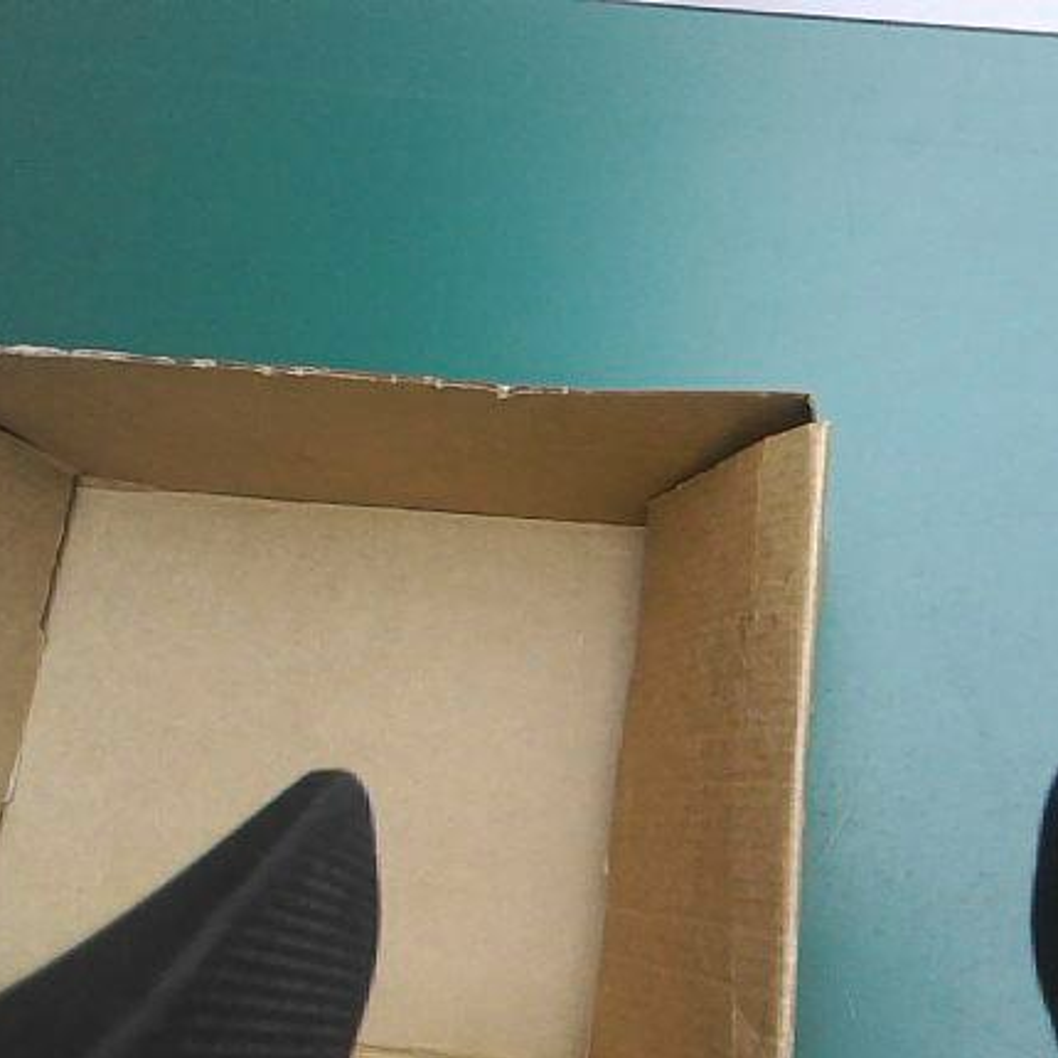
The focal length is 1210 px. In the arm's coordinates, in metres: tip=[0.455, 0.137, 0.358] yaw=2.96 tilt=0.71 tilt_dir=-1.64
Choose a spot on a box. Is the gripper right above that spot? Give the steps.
Box: at (195, 584)
Where the gripper would land: (750, 921)
Gap right in the picture ≈ -0.183 m
Gap up in the picture ≈ 0.107 m
Picture right, in the arm's axes = (cos(yaw), sin(yaw)) = (cos(2.96), sin(2.96)) = (-0.984, 0.181)
Picture up, in the arm's axes = (-sin(yaw), cos(yaw)) = (-0.181, -0.984)
Move = gap right × picture right + gap up × picture up = -0.183 × (-0.984, 0.181) + 0.107 × (-0.181, -0.984) = (0.161, -0.138) m
Goal = tip + move = (0.455, 0.137) + (0.161, -0.138) = (0.616, -0.001) m
Distance to move = √(0.161² + (-0.138)²) = 0.212 m
Lined up (within 0.02 m)? 0.212 ≥ 0.02, so no
